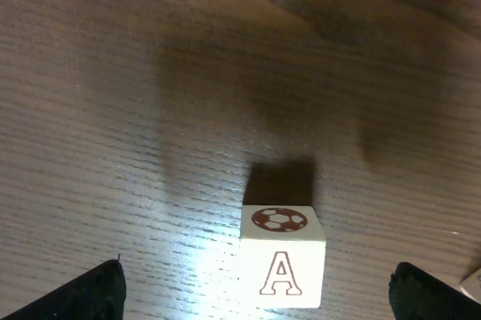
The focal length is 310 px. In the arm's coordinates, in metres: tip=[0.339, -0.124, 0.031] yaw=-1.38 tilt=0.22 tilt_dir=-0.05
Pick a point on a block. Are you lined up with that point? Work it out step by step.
Block: pixel (281, 240)
Going straight down, the gripper lands at: (254, 261)
Gap right in the picture ≈ 0.009 m
Gap up in the picture ≈ 0.008 m
Picture right, in the arm's axes = (cos(yaw), sin(yaw)) = (cos(-1.38), sin(-1.38)) = (0.190, -0.982)
Picture up, in the arm's axes = (-sin(yaw), cos(yaw)) = (0.982, 0.190)
Move = gap right × picture right + gap up × picture up = 0.009 × (0.190, -0.982) + 0.008 × (0.982, 0.190) = (0.010, -0.007) m
Goal = tip + move = (0.339, -0.124) + (0.010, -0.007) = (0.349, -0.131) m
Distance to move = √(0.010² + (-0.007)²) = 0.012 m
Lined up (within 0.02 m)? 0.012 < 0.02, so yes
